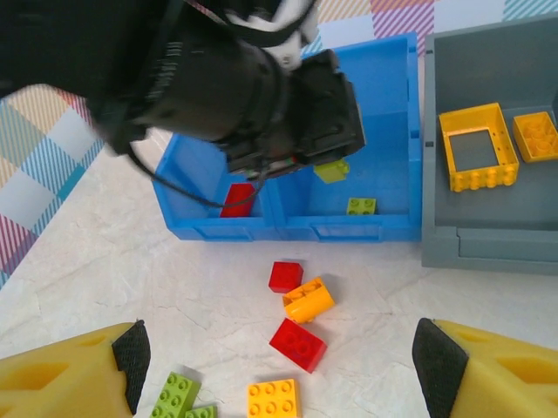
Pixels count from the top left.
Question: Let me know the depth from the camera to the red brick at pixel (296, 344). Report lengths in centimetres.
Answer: roughly 33.6 centimetres

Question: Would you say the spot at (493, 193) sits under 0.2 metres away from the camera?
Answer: no

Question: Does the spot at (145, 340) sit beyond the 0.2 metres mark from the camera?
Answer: no

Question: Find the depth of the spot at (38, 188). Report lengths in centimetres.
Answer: roughly 68.4 centimetres

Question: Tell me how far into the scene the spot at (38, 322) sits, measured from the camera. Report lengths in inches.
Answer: roughly 19.8 inches

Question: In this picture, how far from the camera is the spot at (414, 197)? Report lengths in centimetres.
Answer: roughly 31.5 centimetres

